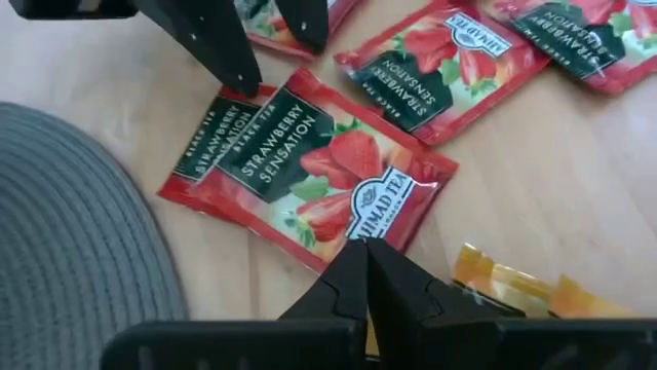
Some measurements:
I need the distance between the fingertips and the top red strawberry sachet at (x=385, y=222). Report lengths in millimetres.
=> around 15 millimetres
